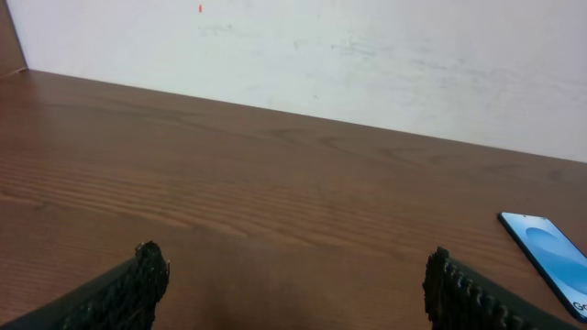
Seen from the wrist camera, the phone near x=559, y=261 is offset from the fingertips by 31.2 cm right.
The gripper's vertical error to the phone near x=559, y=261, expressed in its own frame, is 18.3 cm down.
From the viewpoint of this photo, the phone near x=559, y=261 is 34.8 cm away.
